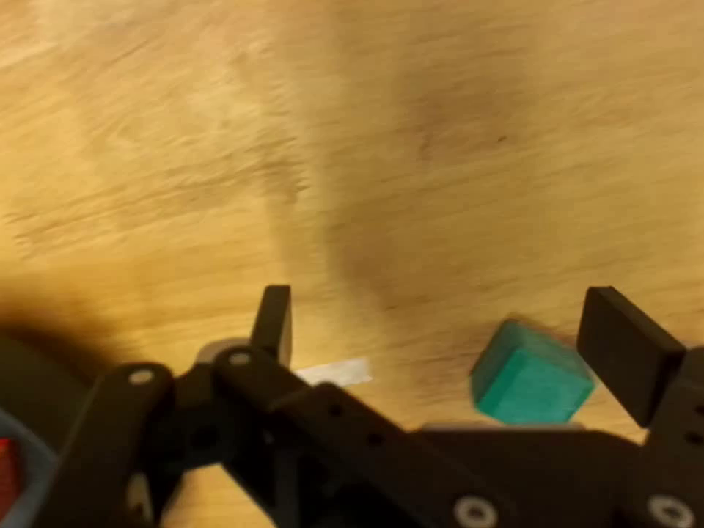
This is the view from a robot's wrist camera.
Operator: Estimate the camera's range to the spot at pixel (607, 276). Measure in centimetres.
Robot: The spot at pixel (607, 276) lies at roughly 21.1 centimetres from the camera.
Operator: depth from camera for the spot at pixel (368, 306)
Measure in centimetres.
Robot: The depth of the spot at pixel (368, 306) is 22.7 centimetres.
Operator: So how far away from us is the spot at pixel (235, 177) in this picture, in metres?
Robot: From the lens, the spot at pixel (235, 177) is about 0.214 metres away.
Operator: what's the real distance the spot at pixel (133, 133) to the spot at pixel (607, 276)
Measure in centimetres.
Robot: distance from the spot at pixel (133, 133) to the spot at pixel (607, 276) is roughly 19.5 centimetres
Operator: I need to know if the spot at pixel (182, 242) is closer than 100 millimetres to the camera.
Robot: No
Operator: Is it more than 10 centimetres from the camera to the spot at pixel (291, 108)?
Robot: Yes
